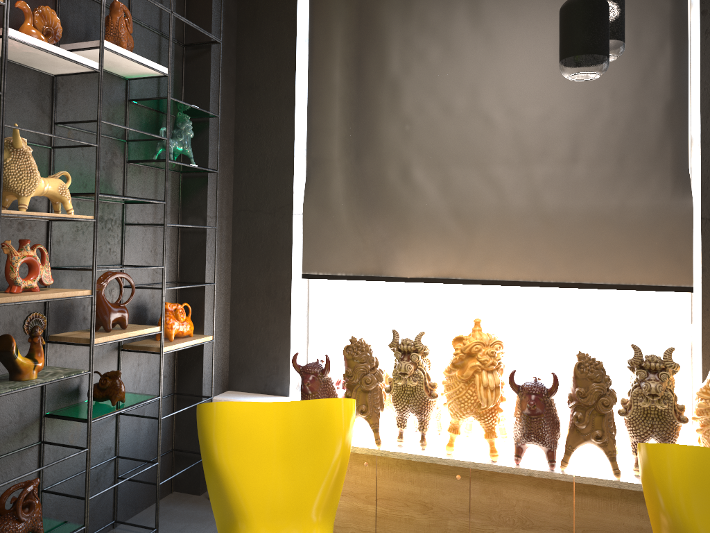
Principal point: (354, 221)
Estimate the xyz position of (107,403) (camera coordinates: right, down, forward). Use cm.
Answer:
(-121, 89, 300)

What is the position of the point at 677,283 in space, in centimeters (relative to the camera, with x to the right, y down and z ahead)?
(166, 32, 315)

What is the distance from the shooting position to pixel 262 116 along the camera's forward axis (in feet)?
13.1

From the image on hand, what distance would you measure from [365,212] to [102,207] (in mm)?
1476

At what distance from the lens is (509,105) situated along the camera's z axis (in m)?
3.47

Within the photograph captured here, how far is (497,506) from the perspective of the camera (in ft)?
9.20

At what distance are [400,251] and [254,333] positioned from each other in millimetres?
1103

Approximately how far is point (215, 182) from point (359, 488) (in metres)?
1.97

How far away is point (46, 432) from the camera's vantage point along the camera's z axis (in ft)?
9.26

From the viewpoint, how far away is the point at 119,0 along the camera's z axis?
3.27 m

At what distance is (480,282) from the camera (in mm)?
3475

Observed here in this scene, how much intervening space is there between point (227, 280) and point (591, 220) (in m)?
2.23

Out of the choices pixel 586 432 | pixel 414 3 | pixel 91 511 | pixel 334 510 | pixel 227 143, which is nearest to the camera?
pixel 334 510

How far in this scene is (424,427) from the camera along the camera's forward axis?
9.74 feet

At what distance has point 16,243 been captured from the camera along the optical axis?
2.67 metres

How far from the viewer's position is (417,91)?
363cm

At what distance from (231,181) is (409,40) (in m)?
1.44

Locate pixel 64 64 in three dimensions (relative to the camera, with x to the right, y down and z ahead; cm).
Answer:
(-127, -69, 269)

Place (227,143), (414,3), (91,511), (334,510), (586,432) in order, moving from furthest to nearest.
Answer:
(227,143), (414,3), (91,511), (586,432), (334,510)

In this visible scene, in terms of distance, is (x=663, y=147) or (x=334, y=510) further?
(x=663, y=147)

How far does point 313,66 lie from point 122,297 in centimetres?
180

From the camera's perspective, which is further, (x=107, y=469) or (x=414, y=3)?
(x=414, y=3)

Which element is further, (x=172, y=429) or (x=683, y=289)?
(x=172, y=429)
